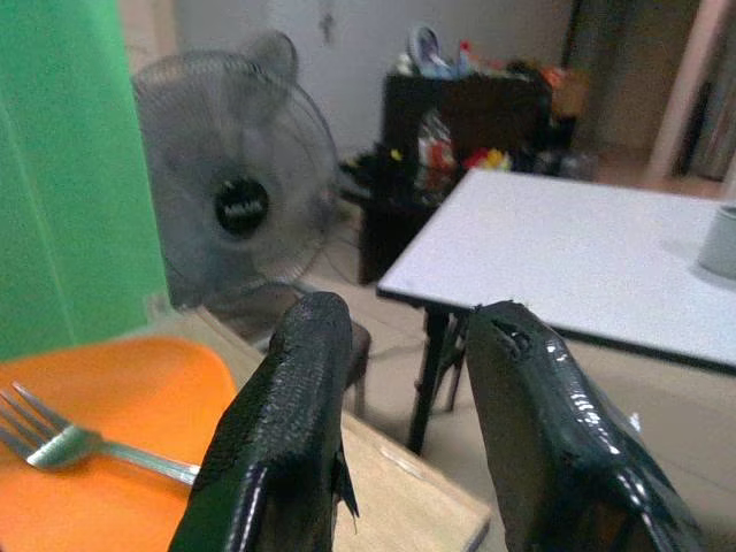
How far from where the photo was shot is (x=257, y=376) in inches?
2.78

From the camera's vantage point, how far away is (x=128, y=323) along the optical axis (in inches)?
16.23

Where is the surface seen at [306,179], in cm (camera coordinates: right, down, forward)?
(-11.2, -16.6, 81.5)

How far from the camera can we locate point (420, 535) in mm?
266

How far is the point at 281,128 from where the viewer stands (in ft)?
2.46

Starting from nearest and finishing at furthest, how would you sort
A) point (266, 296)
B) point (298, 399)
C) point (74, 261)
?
1. point (298, 399)
2. point (74, 261)
3. point (266, 296)

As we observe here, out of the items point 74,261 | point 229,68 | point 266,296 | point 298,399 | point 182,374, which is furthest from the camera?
point 266,296

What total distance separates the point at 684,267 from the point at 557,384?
2.210 ft

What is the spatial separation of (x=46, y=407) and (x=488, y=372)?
25.2 centimetres

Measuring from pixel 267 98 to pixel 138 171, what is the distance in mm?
390

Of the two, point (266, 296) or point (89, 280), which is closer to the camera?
point (89, 280)

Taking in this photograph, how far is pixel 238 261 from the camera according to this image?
780 millimetres

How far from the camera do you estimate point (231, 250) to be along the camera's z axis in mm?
747

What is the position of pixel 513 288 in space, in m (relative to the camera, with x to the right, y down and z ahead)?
(0.168, 0.015, 0.554)

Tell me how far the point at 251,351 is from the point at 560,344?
1.190ft

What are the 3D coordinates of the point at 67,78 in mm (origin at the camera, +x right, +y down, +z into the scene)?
(-211, -137, 326)

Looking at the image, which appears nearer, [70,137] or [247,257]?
[70,137]

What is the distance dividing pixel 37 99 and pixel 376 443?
12.89 inches

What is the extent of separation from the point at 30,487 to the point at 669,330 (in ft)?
1.75

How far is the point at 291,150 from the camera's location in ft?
2.55

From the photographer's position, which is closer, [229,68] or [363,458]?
[363,458]

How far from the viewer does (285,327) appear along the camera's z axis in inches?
3.24

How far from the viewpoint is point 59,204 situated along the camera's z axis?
1.131 feet
